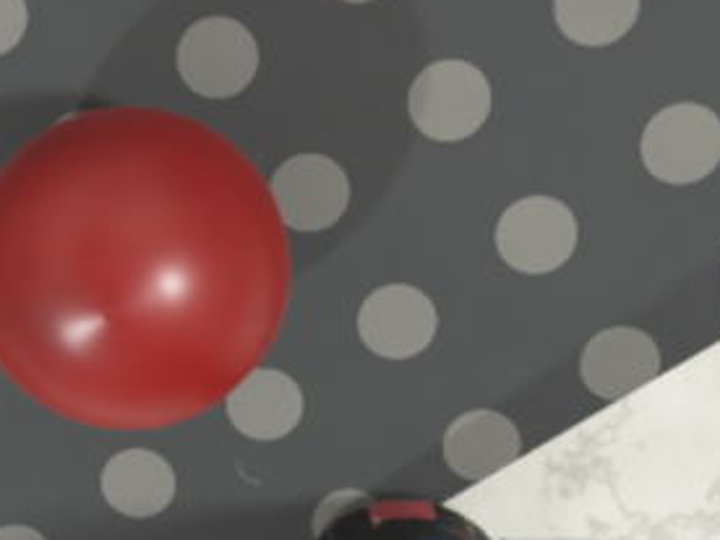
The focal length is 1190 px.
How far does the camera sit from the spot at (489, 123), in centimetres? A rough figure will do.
about 28 centimetres

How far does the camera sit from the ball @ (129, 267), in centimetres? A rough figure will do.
about 21 centimetres

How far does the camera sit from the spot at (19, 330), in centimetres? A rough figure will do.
about 22 centimetres

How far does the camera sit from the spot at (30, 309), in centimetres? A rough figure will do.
about 21 centimetres

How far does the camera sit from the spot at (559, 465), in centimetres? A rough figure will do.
about 30 centimetres

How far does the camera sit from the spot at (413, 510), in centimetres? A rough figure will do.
about 29 centimetres

